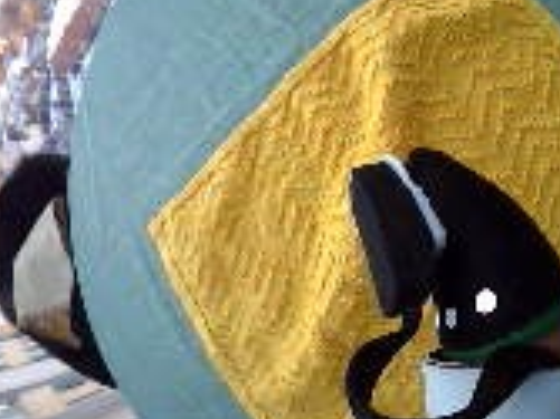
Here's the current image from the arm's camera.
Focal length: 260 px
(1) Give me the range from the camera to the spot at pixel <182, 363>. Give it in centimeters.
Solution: It's 17.9 cm away.
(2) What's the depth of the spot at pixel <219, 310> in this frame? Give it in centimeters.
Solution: I'd estimate 15.0 cm.
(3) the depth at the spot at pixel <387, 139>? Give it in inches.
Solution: 3.8 in.
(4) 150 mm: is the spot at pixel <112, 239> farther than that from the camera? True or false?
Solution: true
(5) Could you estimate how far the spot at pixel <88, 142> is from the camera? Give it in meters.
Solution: 0.206 m or so.
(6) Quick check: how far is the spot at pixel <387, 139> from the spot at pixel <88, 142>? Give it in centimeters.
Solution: The distance is about 25.3 cm.
